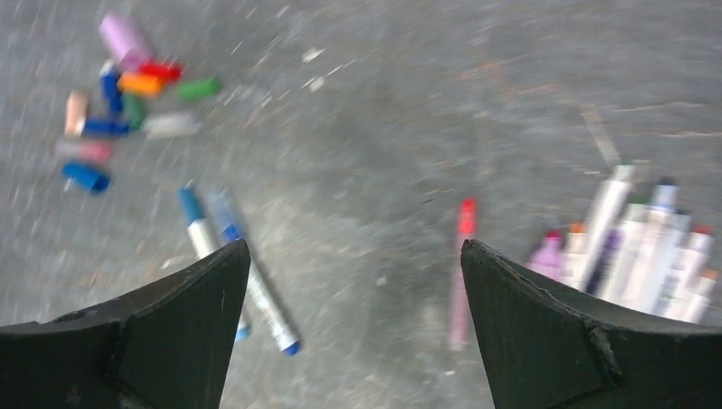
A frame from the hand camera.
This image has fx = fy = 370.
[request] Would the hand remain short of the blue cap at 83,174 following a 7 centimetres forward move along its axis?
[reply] Yes.
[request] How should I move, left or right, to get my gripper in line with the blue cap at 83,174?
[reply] Left.
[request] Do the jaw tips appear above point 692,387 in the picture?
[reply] Yes.
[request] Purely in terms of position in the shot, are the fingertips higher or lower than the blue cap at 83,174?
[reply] Lower.
